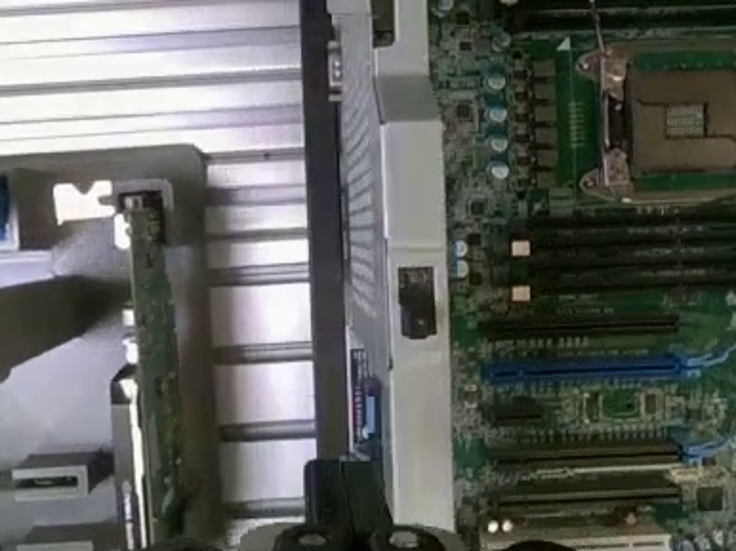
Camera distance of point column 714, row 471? Approximately 38.3 cm.
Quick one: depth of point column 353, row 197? About 29.4 cm from the camera.
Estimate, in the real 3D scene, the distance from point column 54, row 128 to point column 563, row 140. Approximately 25.0 cm.
